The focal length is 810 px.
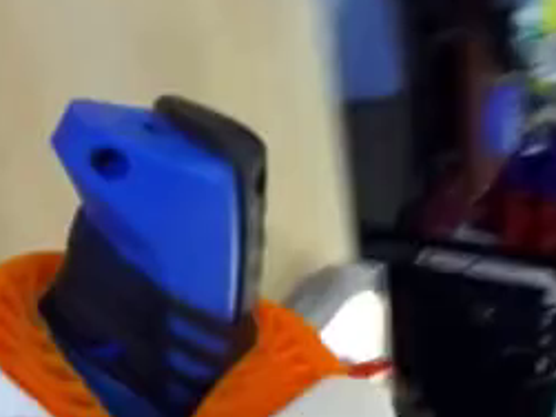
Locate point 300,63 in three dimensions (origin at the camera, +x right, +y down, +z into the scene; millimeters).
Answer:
(10, -77, 442)

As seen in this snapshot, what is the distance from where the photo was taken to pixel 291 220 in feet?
1.520

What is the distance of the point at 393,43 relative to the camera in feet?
4.892

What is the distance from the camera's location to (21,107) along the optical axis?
0.257m

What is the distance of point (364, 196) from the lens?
9.531 feet

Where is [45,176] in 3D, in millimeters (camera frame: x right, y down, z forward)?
(-80, -11, 272)

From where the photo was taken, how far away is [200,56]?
0.353m

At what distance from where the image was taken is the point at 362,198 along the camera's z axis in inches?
113.85

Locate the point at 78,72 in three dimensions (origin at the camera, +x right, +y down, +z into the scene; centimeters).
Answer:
(-7.0, -4.8, 28.0)

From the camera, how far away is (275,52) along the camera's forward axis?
1.365 feet

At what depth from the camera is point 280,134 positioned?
0.435m

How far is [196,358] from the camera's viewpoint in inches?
6.18
